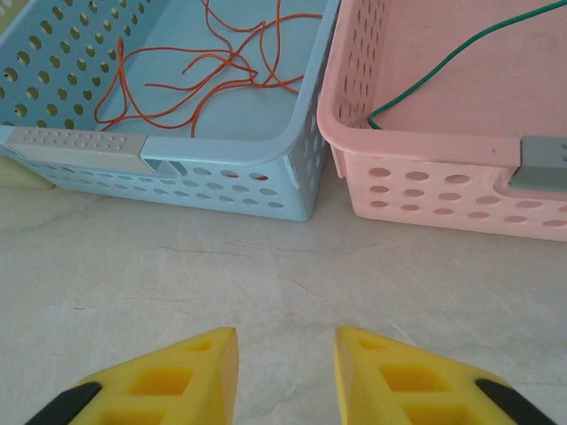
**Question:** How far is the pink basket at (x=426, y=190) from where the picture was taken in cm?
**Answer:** 14.6

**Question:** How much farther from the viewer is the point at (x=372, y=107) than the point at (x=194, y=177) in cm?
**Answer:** 4.5

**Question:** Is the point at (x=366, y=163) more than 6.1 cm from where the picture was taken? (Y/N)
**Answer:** Y

